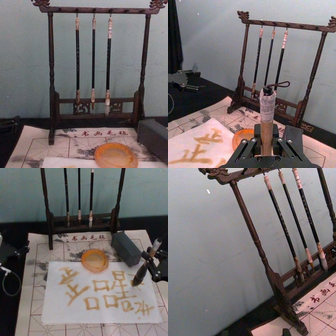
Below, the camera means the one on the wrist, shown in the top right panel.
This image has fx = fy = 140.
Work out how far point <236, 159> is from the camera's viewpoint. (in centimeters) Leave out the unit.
11.2
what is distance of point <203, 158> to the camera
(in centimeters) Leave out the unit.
33.8
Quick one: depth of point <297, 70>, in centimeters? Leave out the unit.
52.6
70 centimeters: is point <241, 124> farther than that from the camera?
No.
